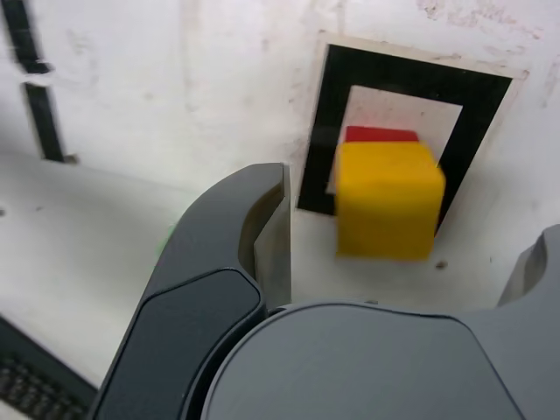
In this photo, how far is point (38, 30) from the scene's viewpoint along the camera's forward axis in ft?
0.654

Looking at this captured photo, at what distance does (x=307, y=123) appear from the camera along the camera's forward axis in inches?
8.03

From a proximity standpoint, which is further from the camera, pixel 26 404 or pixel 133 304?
pixel 26 404

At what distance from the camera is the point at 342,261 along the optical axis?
257 millimetres

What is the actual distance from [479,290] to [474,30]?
0.178m

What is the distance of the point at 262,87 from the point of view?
0.197 metres

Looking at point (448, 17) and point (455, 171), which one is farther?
point (455, 171)

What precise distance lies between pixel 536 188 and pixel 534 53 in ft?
0.259

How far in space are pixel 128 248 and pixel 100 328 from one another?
132 millimetres

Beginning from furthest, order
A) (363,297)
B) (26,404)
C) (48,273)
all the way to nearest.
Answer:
(26,404) → (48,273) → (363,297)

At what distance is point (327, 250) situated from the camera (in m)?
0.254

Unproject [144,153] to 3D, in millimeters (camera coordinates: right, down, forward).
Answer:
(-91, -39, 233)

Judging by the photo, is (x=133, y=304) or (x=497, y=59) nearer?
(x=497, y=59)

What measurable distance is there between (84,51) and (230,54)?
0.295 ft

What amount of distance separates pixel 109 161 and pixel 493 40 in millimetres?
243

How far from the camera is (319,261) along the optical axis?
26.0 cm

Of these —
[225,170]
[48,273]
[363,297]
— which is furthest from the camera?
[48,273]

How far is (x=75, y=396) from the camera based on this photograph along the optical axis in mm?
391

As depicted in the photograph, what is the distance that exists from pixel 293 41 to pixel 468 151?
0.118 metres

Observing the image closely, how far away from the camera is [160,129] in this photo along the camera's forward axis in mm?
221

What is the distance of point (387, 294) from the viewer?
10.53 inches

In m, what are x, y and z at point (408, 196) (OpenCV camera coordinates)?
(0.052, -0.006, 0.135)

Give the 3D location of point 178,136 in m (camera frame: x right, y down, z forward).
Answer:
(-0.065, -0.049, 0.222)
